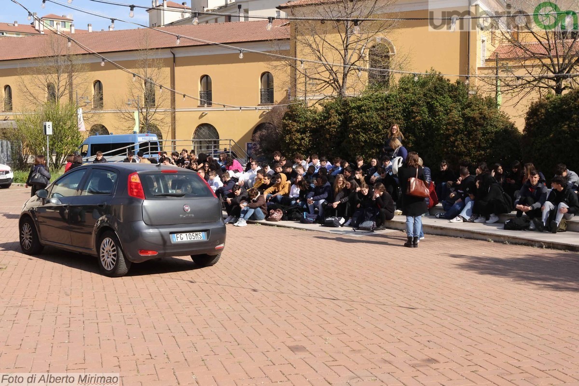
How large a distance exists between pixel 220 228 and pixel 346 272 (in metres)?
2.08

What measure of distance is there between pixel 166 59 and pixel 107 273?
44.9m

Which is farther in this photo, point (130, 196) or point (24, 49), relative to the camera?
point (24, 49)

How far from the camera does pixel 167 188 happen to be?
30.7 ft

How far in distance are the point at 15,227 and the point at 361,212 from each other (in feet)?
28.6

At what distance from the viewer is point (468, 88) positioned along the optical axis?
65.0 feet

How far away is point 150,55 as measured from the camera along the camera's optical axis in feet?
169

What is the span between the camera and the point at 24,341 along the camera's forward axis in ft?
20.0

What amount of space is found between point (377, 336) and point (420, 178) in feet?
20.3

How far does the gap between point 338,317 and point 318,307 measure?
0.52 m

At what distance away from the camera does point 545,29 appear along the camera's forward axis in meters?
25.8

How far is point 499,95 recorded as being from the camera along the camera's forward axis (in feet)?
99.9

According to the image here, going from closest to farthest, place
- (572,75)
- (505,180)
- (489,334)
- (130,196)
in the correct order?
(489,334) < (130,196) < (505,180) < (572,75)

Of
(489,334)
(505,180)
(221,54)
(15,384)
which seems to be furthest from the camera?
(221,54)

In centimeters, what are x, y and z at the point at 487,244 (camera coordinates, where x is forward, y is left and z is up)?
(1270, -404, -105)

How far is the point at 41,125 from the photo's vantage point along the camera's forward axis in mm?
36625

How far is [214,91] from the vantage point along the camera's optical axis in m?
50.8

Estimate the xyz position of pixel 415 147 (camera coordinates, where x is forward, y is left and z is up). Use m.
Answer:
(19.95, -4.02, 1.46)

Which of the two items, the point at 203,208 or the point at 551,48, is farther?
the point at 551,48

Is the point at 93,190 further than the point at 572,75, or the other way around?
the point at 572,75

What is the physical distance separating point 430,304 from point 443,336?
1346 mm

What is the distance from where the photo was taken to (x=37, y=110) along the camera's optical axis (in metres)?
39.0

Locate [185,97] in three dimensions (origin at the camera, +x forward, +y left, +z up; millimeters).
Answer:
(51406, 8617, 7901)
